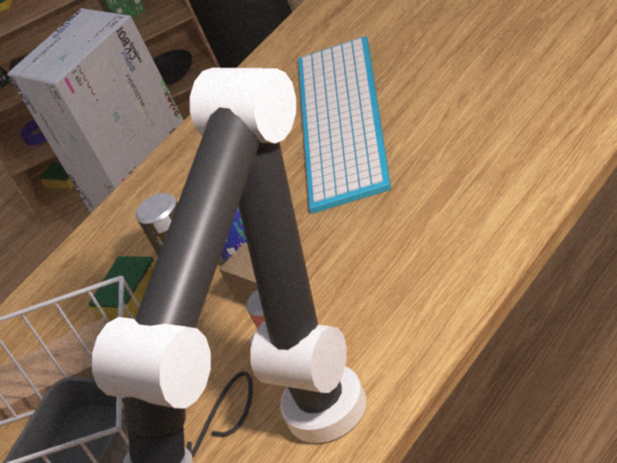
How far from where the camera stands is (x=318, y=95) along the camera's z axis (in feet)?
7.198

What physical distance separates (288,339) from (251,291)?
28.8 centimetres

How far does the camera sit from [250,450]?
5.477 feet

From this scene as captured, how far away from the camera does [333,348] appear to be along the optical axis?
1587 millimetres

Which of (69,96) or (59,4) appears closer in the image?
(69,96)

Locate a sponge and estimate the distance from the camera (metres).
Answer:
(136, 280), 1.953 metres

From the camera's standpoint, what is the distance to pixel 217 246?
136.8 cm

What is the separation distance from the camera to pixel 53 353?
1.916 m

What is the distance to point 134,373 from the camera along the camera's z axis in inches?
50.45

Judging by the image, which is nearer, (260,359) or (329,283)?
(260,359)

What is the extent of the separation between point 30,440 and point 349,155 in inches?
26.16

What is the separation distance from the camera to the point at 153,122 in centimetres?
323.4

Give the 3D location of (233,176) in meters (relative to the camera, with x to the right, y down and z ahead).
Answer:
(-0.082, -0.060, 1.396)

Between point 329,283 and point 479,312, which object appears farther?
point 329,283

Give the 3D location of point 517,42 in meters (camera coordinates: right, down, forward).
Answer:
(0.349, -0.316, 2.138)

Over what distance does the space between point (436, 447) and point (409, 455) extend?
0.187ft

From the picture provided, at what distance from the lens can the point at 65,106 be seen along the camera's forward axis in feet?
9.950

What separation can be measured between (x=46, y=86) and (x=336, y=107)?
1.102 m
